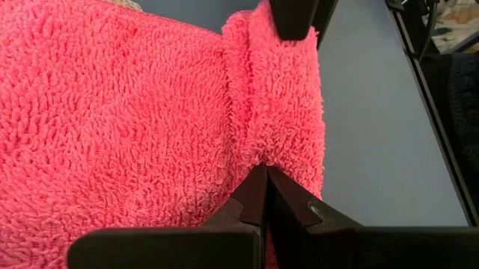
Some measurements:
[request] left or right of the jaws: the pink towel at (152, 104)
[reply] left
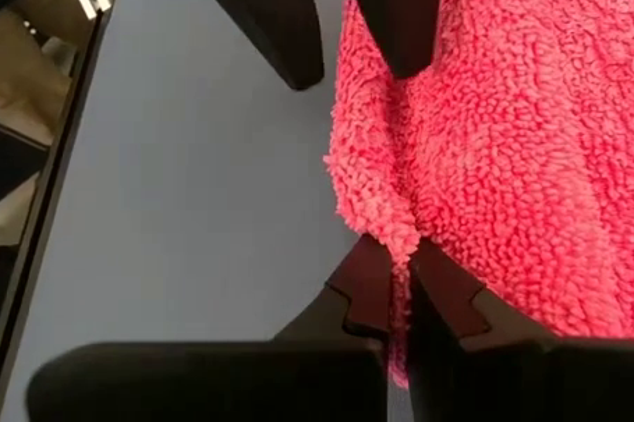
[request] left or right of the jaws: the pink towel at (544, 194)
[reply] right
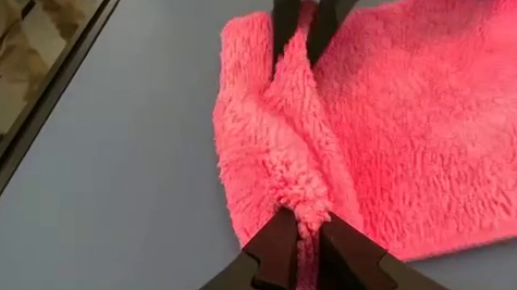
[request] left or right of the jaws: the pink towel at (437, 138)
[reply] right
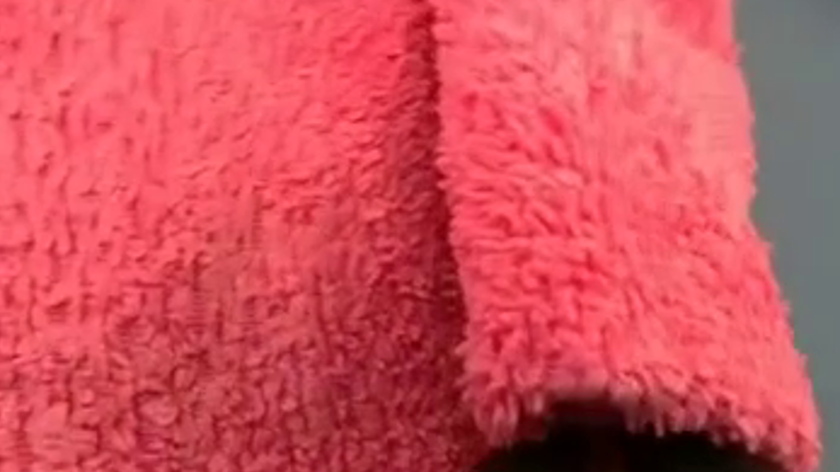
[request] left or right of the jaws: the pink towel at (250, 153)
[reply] left
